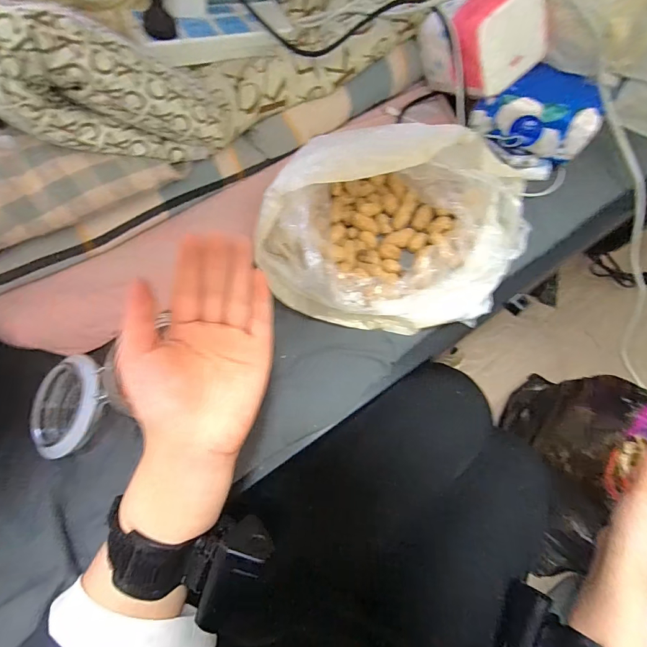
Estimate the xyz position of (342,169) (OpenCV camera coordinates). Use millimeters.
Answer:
(19, -152, 365)

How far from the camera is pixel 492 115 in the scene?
46.6 centimetres

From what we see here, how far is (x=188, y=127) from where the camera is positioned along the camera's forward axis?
350mm

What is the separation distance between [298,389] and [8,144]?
33.8 cm

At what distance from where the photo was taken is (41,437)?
0.335 m

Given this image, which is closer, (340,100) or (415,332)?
(415,332)

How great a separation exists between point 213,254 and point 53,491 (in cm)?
28.2

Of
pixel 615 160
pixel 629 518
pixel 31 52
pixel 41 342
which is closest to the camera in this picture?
pixel 31 52

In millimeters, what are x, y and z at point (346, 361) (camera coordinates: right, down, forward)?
(24, 41, 390)

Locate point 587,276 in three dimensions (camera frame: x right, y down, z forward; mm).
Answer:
(632, -112, 893)

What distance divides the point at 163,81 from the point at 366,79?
0.263 m

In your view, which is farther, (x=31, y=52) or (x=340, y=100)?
(x=340, y=100)

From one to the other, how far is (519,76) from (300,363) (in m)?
0.425

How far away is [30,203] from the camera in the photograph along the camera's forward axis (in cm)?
32.2

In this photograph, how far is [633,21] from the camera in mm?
407

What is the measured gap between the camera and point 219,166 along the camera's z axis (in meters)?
0.422

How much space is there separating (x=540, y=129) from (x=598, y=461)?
442 millimetres

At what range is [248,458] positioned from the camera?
0.359m

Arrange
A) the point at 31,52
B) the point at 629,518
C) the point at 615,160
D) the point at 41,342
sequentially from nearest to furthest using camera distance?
the point at 31,52
the point at 629,518
the point at 41,342
the point at 615,160

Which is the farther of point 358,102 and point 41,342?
point 358,102

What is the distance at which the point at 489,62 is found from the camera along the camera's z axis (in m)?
0.412

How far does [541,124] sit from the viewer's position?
1.465 feet

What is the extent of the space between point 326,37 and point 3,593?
642mm
